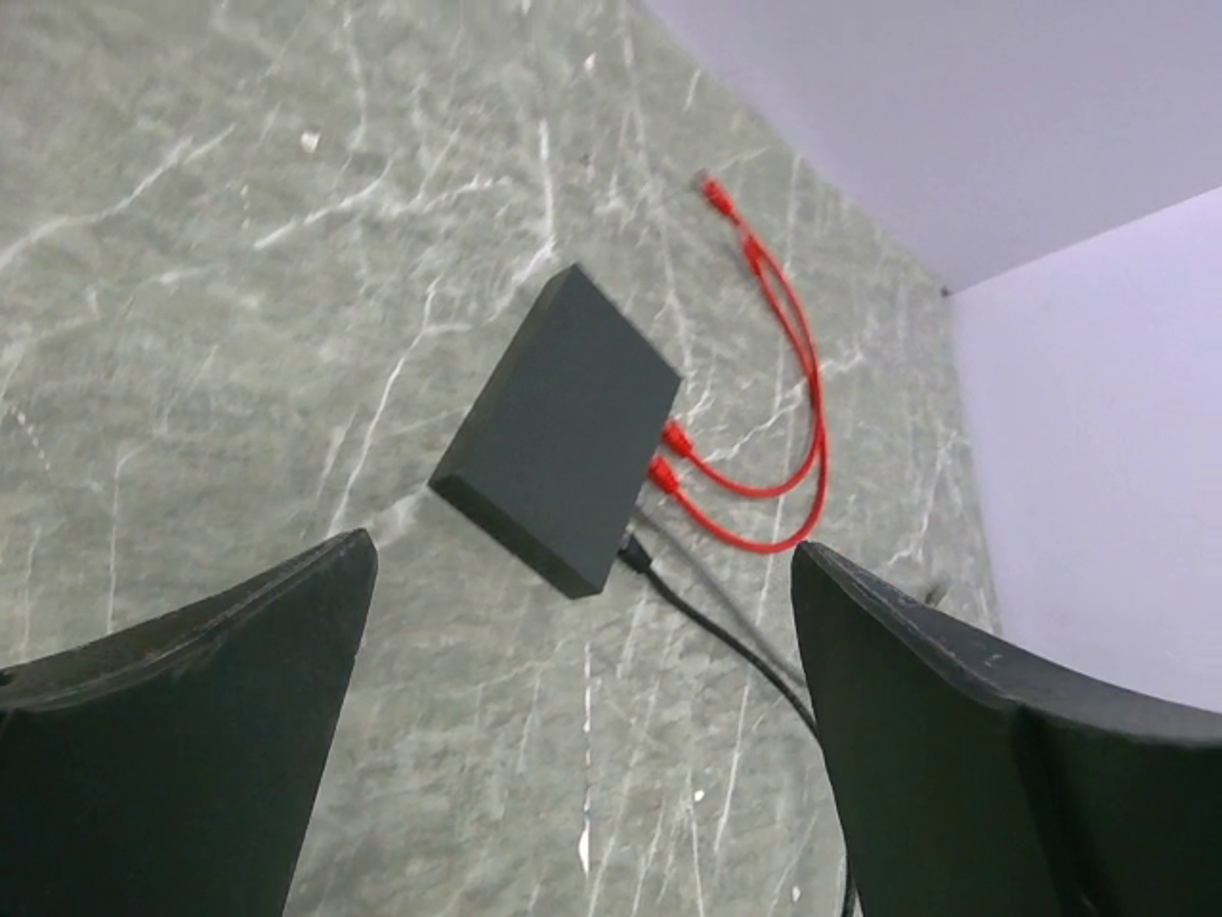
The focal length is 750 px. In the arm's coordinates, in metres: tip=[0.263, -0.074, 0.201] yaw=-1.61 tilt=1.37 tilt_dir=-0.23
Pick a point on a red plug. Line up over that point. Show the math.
Red plug: at (676, 438)
Spot straight below the gripper: (239, 655)
Offset right in the picture ≈ 0.224 m
Offset up in the picture ≈ 0.160 m
Picture right, in the arm's axes = (cos(yaw), sin(yaw)) = (cos(-1.61), sin(-1.61)) = (-0.039, -0.999)
Picture up, in the arm's axes = (-sin(yaw), cos(yaw)) = (0.999, -0.039)
Move = offset right * picture right + offset up * picture up = 0.224 * (-0.039, -0.999) + 0.160 * (0.999, -0.039) = (0.151, -0.230) m
Goal = tip + move = (0.263, -0.074) + (0.151, -0.230) = (0.414, -0.304) m
Length of the move = sqrt(0.151^2 + (-0.230)^2) = 0.275 m
Lined up before the move (within 0.02 m)? 0.275 >= 0.02, so no
